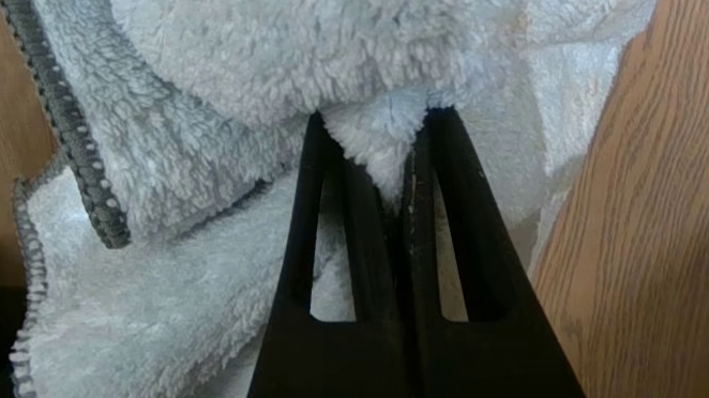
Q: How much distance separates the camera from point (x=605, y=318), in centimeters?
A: I'd say 54.7 cm.
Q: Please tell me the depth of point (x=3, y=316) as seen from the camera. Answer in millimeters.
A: It's about 547 mm away.
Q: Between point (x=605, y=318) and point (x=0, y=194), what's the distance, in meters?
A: Somewhere around 0.469 m.
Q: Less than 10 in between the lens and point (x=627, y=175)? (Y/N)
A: N
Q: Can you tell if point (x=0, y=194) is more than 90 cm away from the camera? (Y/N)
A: N
